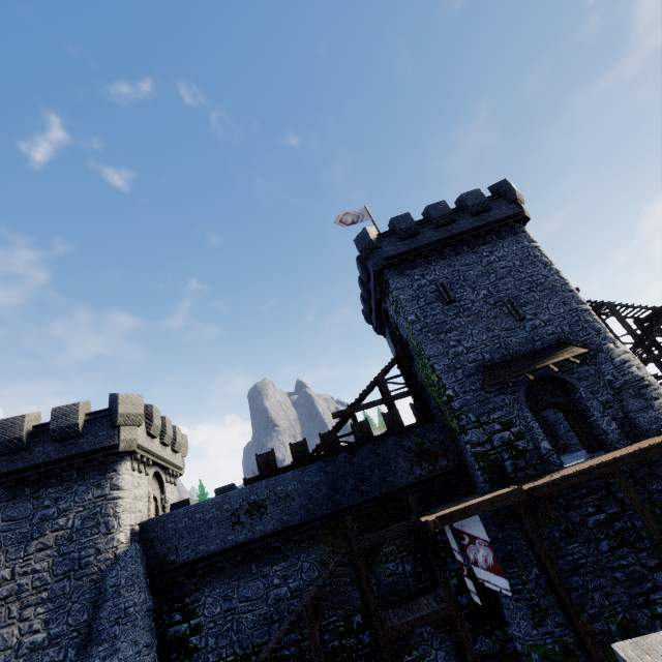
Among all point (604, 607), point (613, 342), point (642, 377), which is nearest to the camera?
point (604, 607)

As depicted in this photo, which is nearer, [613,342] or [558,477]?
[558,477]

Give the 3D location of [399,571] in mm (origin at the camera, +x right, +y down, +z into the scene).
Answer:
(3439, 12022, 16547)

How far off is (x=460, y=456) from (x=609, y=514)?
6388 mm

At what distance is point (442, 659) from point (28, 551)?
19681 mm

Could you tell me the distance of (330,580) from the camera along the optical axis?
16.5 metres

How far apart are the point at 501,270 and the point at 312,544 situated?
757 inches

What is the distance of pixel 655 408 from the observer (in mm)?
15914

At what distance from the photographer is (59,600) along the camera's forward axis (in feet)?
48.3

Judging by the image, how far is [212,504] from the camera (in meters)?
18.0

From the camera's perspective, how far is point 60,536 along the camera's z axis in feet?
52.0

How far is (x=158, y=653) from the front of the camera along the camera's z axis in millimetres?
15625

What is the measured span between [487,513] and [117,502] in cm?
1801

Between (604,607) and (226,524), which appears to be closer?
(604,607)

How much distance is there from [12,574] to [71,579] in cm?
258

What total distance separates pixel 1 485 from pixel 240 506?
466 inches

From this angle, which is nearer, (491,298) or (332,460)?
(332,460)

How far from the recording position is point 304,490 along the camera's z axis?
18.0m

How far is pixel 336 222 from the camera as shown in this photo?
2561 cm

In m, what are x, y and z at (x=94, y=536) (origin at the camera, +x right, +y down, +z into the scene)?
(-11.43, 9.93, 16.00)

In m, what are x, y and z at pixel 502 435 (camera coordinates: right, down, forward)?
(8.60, 5.27, 16.62)

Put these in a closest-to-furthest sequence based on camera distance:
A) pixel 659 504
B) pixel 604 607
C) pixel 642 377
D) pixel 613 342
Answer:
pixel 604 607
pixel 659 504
pixel 642 377
pixel 613 342

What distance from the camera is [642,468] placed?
15.0m
